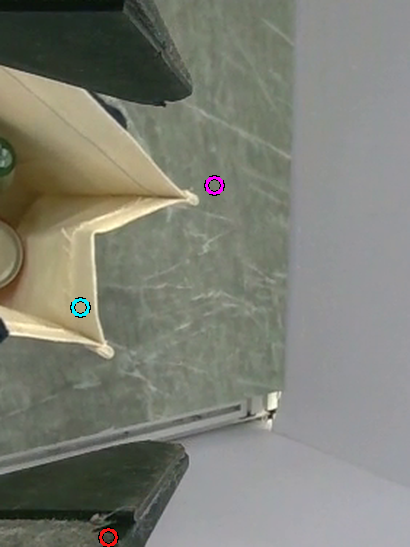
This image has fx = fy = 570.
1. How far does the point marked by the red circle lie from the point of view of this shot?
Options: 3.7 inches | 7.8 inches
3.7 inches
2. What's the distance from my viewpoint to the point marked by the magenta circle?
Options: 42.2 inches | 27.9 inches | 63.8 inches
27.9 inches
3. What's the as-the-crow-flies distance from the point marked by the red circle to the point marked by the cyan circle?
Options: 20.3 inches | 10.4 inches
10.4 inches
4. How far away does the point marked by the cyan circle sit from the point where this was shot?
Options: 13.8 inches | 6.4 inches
13.8 inches
